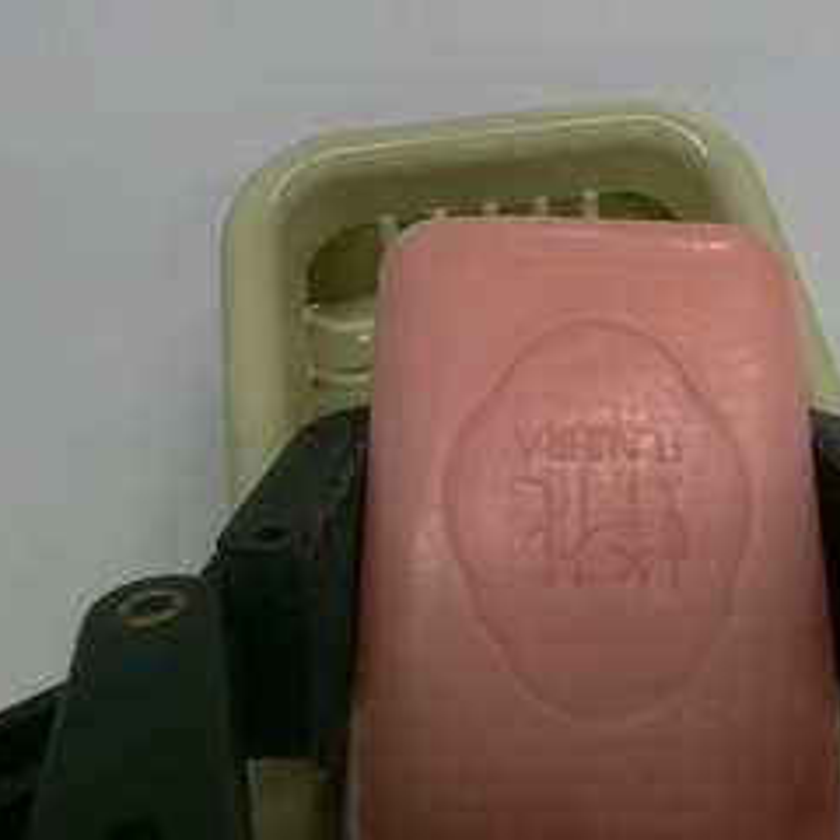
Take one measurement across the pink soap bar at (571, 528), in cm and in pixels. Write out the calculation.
True size ≈ 4.8 cm
Edge pixels: (369, 528), (817, 528)
Size in the image = 817 - 369 = 448 px
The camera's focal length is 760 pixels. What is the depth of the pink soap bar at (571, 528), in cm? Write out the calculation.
Depth = focal length · true size / size in the image = 760 · 4.8 / 448 = 8.1 cm
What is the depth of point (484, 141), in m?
0.121
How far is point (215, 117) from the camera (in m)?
0.160
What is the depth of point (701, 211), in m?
0.123
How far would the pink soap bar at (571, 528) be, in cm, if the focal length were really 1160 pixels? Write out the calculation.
Depth = focal length · true size / size in the image = 1160 · 4.8 / 448 = 12.4 cm
